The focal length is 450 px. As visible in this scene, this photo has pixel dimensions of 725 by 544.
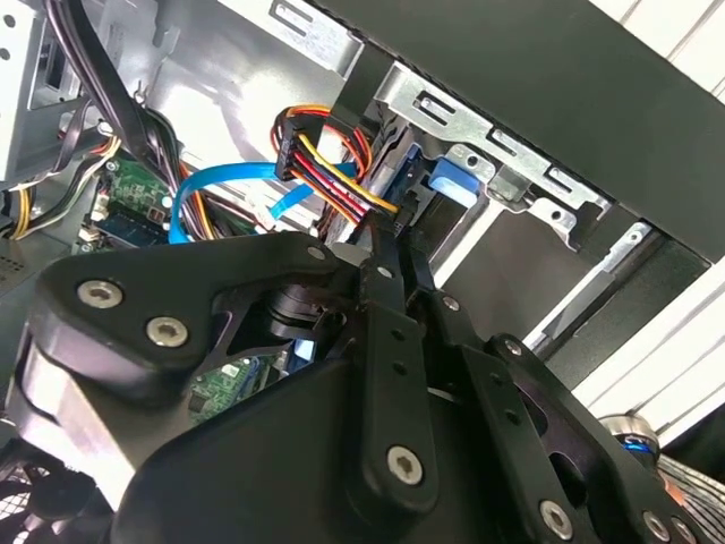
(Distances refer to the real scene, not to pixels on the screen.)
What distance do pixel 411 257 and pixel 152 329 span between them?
8.9 centimetres

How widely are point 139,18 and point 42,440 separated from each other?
21.9 centimetres

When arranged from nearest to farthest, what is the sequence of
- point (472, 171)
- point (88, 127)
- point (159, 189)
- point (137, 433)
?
point (137, 433), point (472, 171), point (88, 127), point (159, 189)

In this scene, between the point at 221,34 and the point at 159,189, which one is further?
the point at 159,189

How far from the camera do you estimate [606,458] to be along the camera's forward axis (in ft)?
0.294

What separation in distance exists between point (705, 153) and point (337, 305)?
0.114m

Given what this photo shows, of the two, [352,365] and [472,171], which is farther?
[472,171]

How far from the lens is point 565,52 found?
117mm

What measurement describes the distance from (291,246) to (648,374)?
1.298ft

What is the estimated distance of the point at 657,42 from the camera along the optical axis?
27.3cm

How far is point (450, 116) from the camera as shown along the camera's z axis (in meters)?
0.131

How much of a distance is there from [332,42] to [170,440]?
0.108 meters

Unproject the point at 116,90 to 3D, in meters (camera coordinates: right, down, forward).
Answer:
(-0.097, -0.072, 0.177)

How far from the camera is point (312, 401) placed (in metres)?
0.075

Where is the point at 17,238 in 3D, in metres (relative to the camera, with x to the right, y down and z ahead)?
(-0.247, -0.023, 0.320)

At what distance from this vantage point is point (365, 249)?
0.464ft

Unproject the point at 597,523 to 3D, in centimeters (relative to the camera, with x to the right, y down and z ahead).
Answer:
(4.5, 4.8, 8.4)

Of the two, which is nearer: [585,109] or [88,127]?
[585,109]

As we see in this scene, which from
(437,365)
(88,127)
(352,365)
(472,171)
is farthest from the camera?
(88,127)

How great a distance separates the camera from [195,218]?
0.257 m

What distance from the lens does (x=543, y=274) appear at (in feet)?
0.640

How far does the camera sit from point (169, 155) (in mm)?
238

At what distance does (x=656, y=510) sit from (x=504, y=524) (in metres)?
0.036
